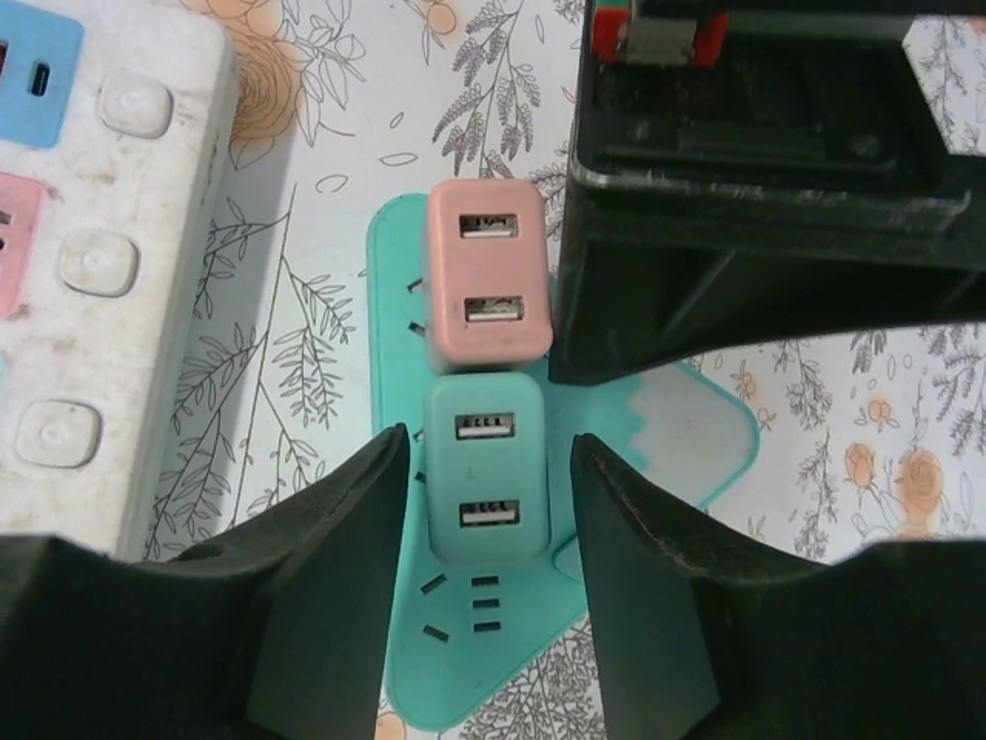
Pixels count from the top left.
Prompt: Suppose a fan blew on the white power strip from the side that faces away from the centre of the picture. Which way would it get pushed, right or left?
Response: right

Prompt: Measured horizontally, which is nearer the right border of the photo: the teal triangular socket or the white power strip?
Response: the teal triangular socket

